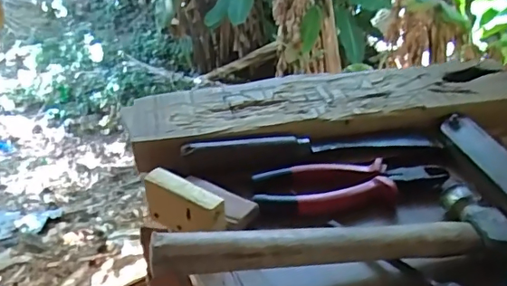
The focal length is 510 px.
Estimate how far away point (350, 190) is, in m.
0.480
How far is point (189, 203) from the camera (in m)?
0.425
